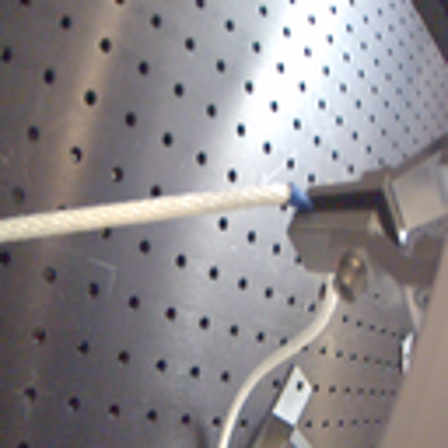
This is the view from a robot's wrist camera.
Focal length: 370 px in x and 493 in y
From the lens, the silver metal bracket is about 25 cm away.
